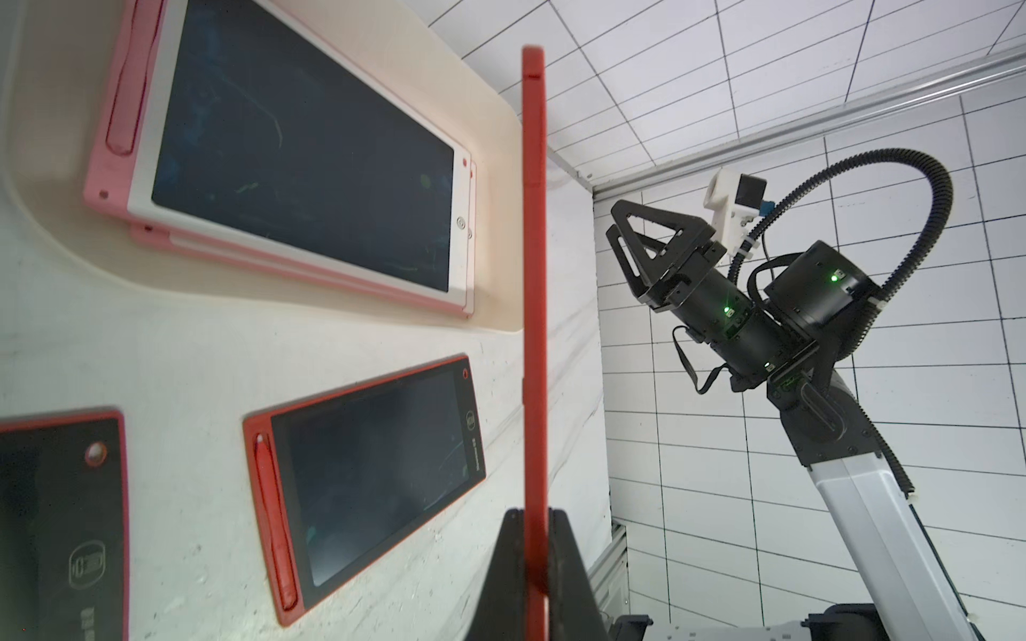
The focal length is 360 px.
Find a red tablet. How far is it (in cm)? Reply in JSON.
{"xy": [365, 457], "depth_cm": 31.7}
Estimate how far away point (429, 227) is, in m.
0.388
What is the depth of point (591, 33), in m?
0.451
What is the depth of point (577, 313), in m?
0.709
